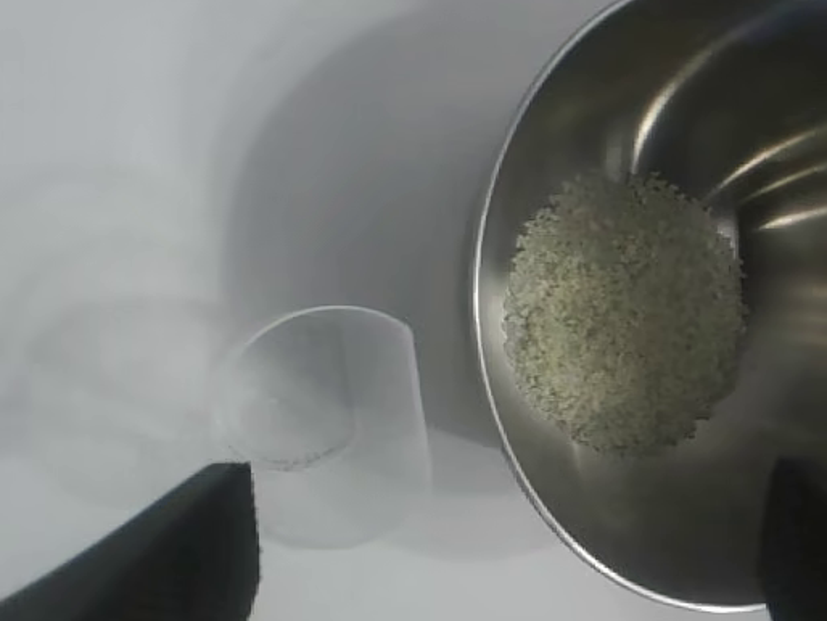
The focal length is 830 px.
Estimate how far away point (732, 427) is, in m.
0.37
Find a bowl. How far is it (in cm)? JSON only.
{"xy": [745, 86], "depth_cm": 32.1}
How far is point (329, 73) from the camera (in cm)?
32.2
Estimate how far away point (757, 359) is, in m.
0.37
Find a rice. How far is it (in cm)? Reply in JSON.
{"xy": [625, 311], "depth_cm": 36.9}
